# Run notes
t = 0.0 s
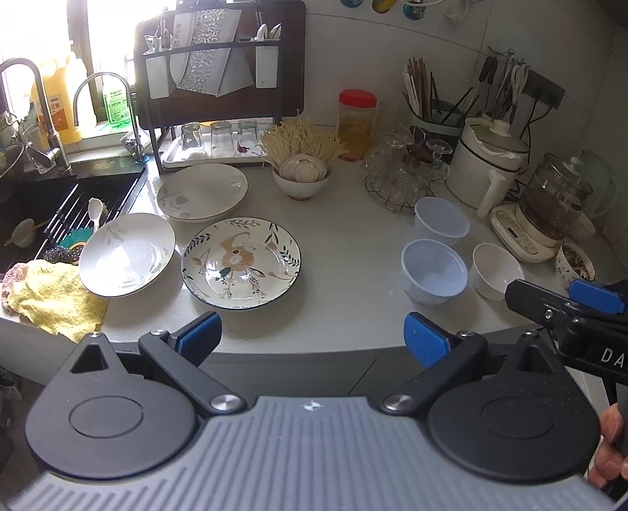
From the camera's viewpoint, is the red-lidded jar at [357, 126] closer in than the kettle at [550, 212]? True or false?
false
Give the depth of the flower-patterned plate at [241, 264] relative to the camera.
18.0 inches
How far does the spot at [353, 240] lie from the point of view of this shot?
20.9 inches
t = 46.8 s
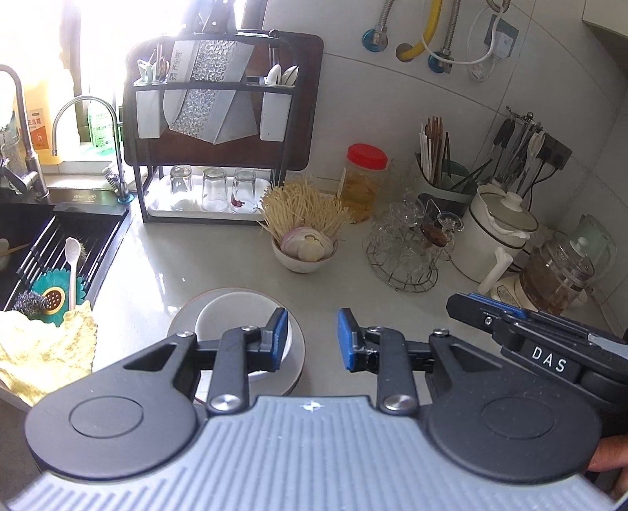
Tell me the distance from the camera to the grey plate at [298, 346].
14.9 inches
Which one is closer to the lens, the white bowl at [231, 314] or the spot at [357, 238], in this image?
the white bowl at [231, 314]
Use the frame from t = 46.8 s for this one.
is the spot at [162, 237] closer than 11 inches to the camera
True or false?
false
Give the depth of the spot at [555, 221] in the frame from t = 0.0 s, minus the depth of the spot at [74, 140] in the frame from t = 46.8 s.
-4.8 inches
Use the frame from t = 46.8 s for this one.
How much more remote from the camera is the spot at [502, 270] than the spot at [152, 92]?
5.7 inches
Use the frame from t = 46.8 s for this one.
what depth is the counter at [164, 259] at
19.6 inches
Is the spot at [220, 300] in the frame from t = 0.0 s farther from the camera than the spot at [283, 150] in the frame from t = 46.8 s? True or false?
false
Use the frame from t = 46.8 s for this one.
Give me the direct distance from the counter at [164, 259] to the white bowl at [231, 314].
8.5 inches
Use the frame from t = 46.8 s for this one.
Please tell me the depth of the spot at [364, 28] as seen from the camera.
19.0 inches
